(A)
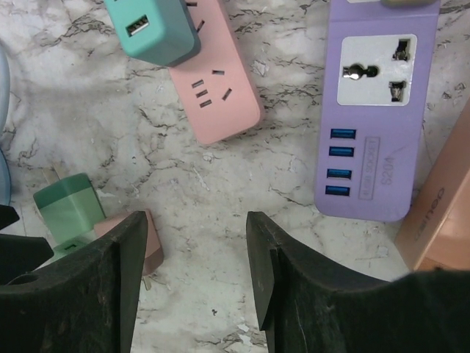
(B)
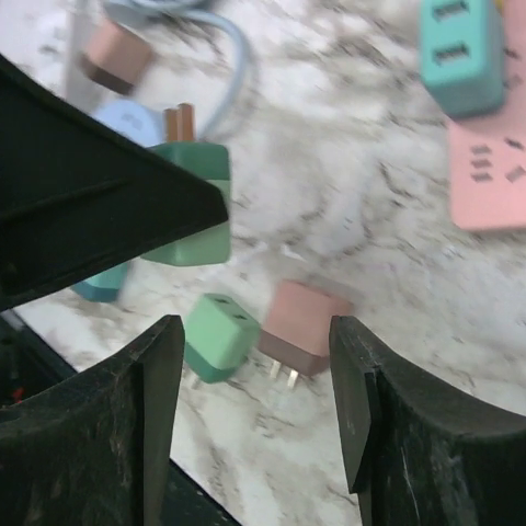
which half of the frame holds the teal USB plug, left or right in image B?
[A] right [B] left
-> A
